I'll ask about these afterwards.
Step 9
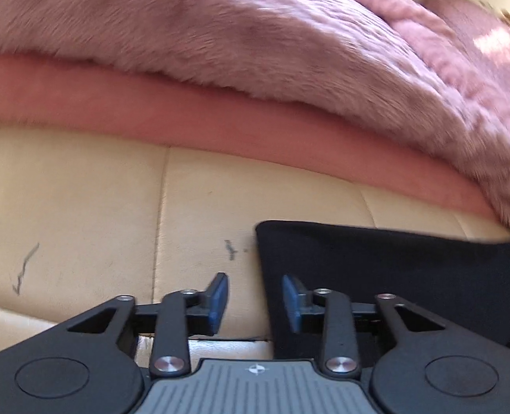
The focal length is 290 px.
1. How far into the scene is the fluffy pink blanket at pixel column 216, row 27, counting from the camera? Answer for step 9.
25.4cm
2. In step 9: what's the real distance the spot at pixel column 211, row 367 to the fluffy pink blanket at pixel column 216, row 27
29.5cm
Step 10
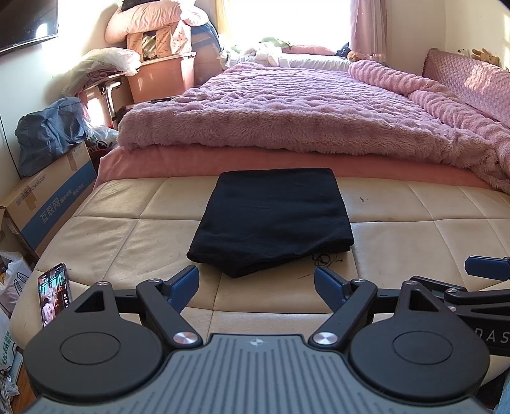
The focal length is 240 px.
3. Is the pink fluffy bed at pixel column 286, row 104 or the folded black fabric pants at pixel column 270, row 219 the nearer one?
the folded black fabric pants
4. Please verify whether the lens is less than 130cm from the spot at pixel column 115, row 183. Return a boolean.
true
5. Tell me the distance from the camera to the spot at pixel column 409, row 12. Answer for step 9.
90.2cm
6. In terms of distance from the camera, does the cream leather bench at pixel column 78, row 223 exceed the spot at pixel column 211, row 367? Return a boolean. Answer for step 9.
true
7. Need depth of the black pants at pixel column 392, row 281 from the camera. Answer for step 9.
21.3cm
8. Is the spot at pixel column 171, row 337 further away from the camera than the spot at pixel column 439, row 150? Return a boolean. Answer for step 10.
false
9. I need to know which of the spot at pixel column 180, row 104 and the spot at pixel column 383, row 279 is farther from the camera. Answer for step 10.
the spot at pixel column 180, row 104
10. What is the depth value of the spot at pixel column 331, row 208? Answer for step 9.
27.6cm
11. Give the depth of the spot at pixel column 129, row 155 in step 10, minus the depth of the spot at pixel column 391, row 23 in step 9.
-37.4cm
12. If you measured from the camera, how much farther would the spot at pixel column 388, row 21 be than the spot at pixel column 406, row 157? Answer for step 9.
63.6cm
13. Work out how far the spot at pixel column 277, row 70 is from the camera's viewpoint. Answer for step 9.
29.1cm
